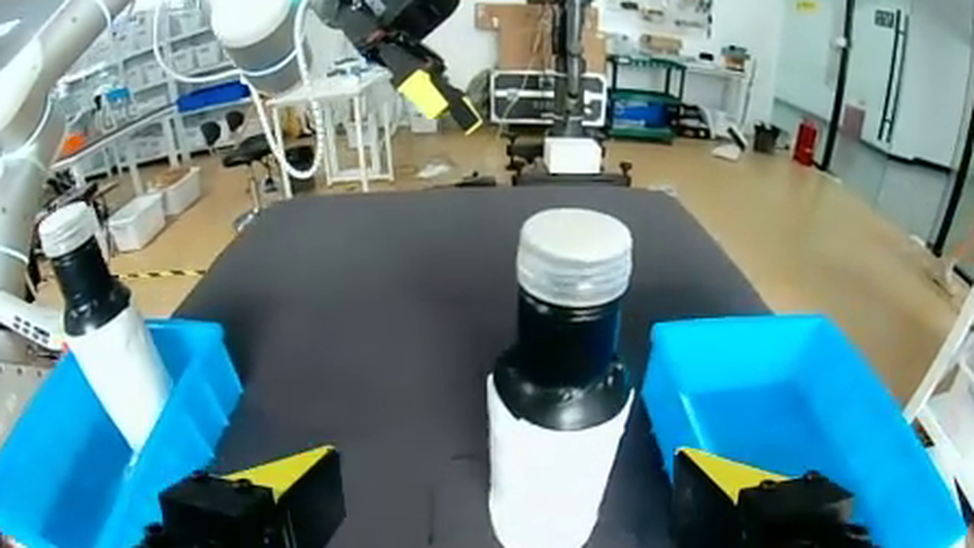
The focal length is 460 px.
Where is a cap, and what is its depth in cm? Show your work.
Location: (574, 250)
Endpoints: (518, 257), (630, 257)
Size in the image = 630 - 518 = 112 px
Actual size: about 3.8 cm
Distance = focal length * actual size / size in the image = 460 * 3.8 / 112 = 15.6 cm
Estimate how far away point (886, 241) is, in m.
2.440
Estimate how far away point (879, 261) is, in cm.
220.7
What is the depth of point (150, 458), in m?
0.195
